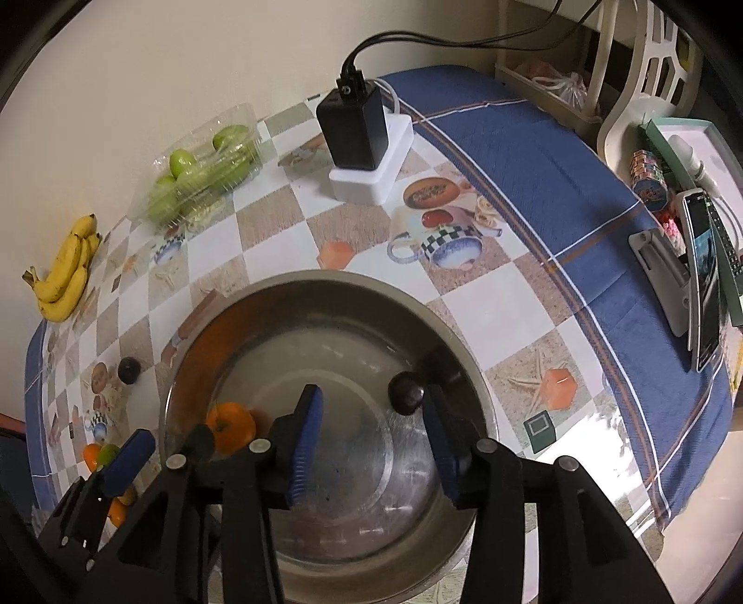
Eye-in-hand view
How much is the width of the dark round fruit?
Roughly 2.3 centimeters
What depth does the camera see the black adapter at?
Roughly 17.4 centimeters
Tell me how far it is between the dark round fruit located at column 406, row 393 and the black adapter located at column 354, row 130.
Roughly 18.4 centimeters
